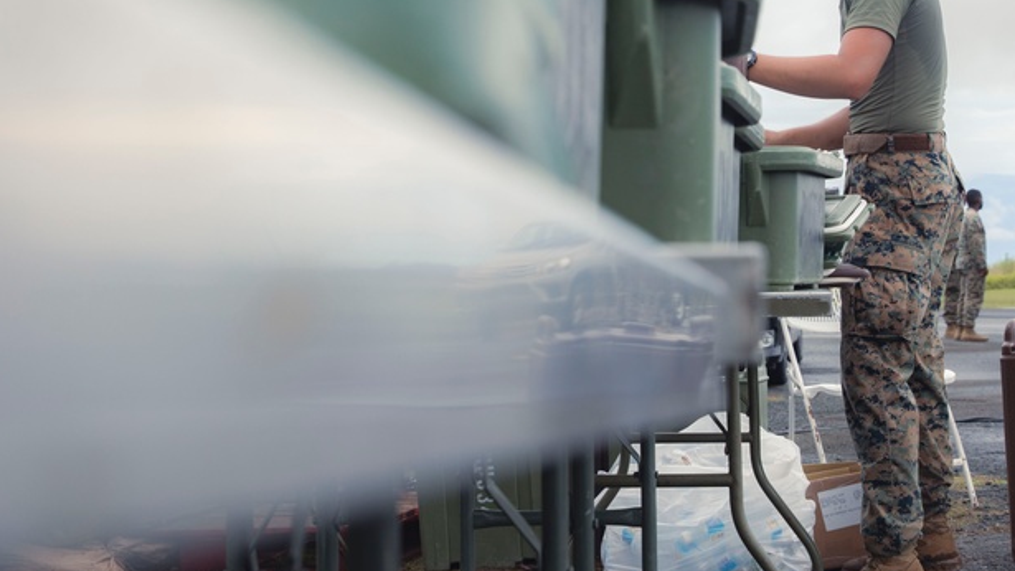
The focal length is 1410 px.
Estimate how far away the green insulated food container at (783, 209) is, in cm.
300.8
